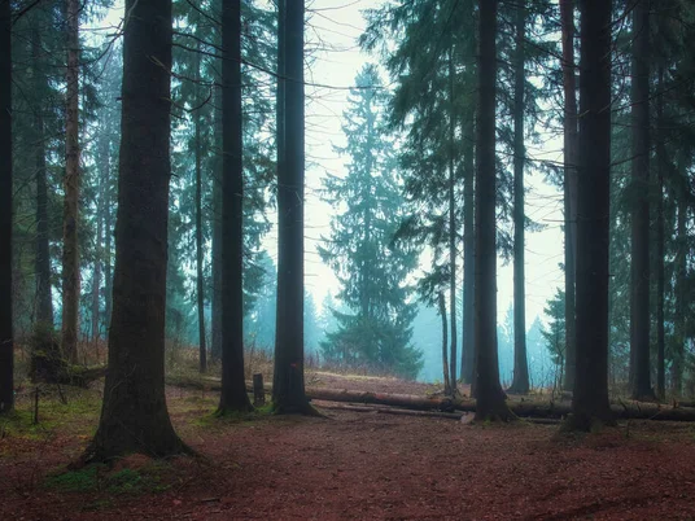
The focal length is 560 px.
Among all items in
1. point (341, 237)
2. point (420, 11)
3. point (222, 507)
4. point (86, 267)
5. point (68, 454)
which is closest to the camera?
point (222, 507)

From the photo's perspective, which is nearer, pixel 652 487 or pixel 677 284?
pixel 652 487

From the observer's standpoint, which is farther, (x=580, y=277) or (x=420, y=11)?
(x=420, y=11)

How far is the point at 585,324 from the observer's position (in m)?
8.32

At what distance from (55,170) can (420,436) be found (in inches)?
468

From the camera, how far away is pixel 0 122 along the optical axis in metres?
9.25

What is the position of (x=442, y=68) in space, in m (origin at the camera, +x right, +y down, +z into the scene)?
(2.52, -5.10, 14.72)

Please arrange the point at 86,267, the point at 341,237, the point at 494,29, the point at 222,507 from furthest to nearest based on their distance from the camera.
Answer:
the point at 341,237
the point at 86,267
the point at 494,29
the point at 222,507

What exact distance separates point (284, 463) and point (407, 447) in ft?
6.99

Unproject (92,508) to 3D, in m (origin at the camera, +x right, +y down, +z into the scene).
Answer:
(-2.30, 2.24, 5.05)

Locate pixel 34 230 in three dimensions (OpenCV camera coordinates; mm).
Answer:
(-11701, -1139, 20924)

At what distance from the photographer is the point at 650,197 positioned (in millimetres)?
13222

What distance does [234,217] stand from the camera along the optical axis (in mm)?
10552

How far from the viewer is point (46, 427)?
9.03 meters

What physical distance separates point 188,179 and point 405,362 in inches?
648

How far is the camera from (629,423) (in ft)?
29.5

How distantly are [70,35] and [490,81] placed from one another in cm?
1015

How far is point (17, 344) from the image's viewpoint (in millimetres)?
13992

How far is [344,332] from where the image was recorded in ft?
109

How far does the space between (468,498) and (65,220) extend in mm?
11926

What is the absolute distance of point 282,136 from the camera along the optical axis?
1128 cm

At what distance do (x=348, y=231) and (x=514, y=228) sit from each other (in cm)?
1805
